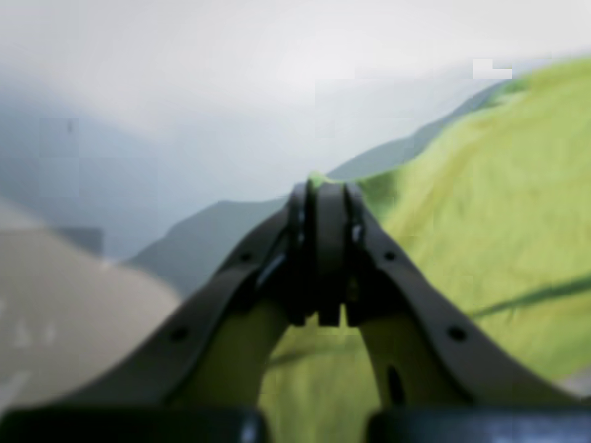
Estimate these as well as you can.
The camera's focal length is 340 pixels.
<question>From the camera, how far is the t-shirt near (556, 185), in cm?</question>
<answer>21.9 cm</answer>
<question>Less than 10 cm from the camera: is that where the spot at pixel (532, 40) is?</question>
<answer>nope</answer>
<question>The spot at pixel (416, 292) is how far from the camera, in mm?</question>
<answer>71 mm</answer>
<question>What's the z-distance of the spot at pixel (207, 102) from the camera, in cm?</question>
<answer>19.2 cm</answer>
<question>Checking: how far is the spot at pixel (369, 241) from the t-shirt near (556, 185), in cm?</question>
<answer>20.9 cm</answer>
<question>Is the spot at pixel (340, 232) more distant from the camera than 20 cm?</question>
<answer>nope</answer>
